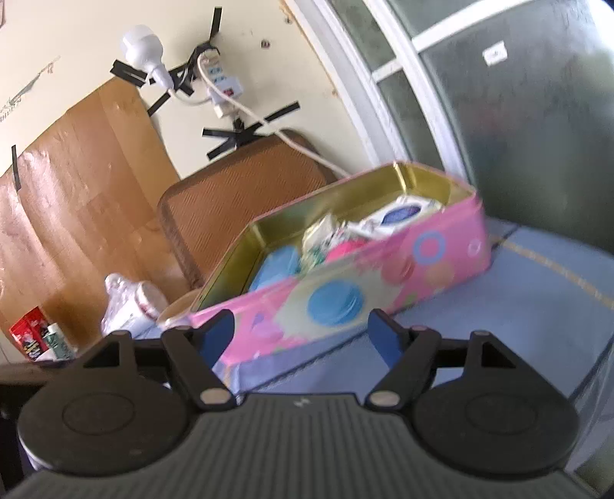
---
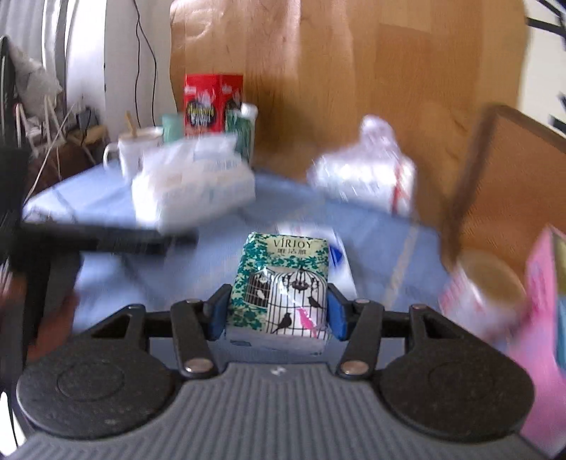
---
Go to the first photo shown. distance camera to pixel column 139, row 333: 50 cm
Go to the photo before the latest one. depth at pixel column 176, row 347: 8 cm
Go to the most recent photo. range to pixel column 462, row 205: 36 cm
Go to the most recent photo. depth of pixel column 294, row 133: 52 cm
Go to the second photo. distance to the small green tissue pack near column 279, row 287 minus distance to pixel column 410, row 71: -22 cm
